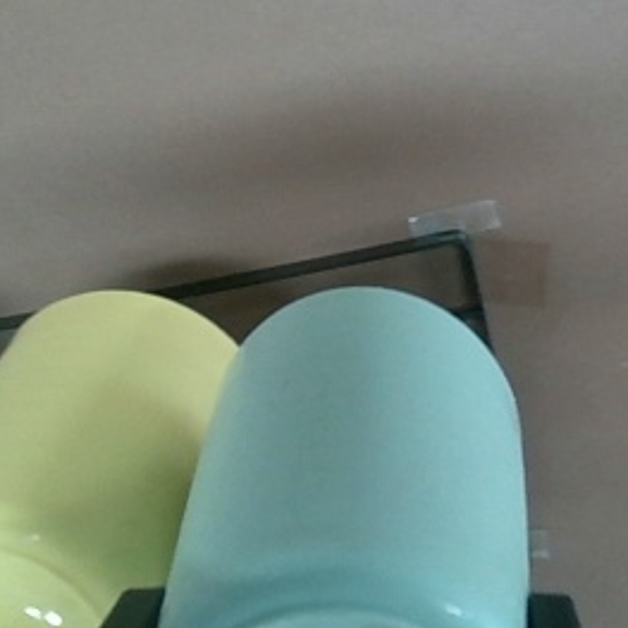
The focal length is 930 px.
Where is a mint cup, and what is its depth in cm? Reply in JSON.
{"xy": [340, 514], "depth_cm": 13.6}
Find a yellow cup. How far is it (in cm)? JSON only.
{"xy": [51, 488], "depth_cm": 18.4}
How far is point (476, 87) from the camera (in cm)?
30.5
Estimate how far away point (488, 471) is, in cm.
16.2
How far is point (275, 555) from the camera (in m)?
0.13
